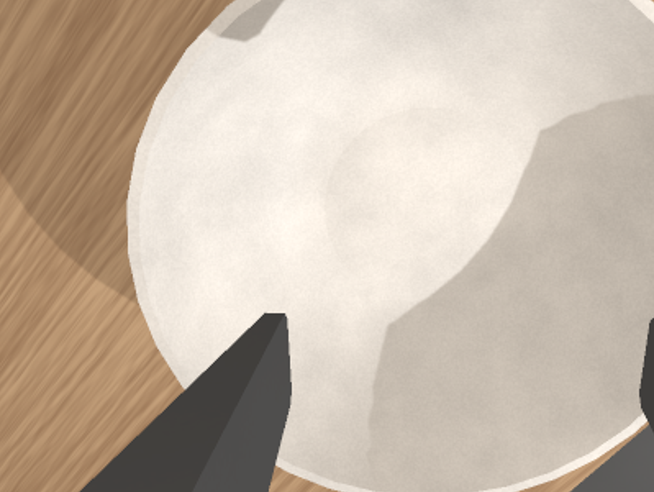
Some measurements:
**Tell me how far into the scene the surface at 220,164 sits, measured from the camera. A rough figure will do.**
Maybe 18cm.

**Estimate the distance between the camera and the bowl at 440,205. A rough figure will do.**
About 20cm.

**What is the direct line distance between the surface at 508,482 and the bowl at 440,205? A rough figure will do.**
Estimated: 9cm.

